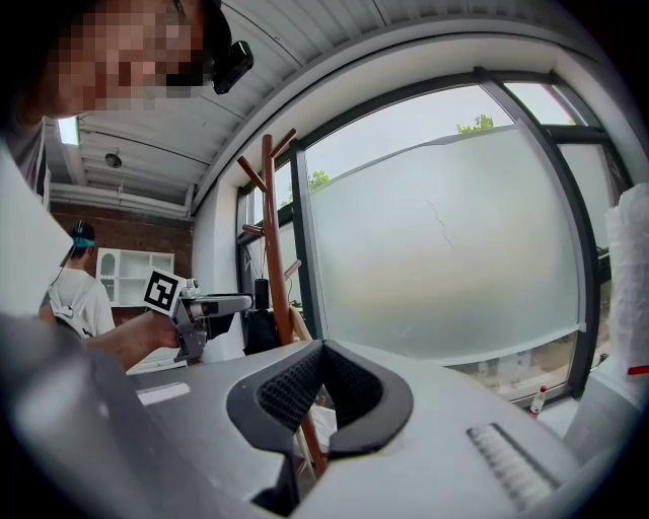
### Depth estimate for the spot at pixel <264, 323>, please.
Maybe 289 millimetres.

### distance camera the spot at pixel <241, 276>
The spot at pixel <241, 276> sits about 1485 millimetres away.

### Along the viewing direction, how far away is the spot at pixel <437, 142>?
Looks like 651 millimetres.

### Give the range difference of the spot at pixel <405, 194> relative to the spot at pixel <194, 346>.
The spot at pixel <405, 194> is 577 millimetres farther back.

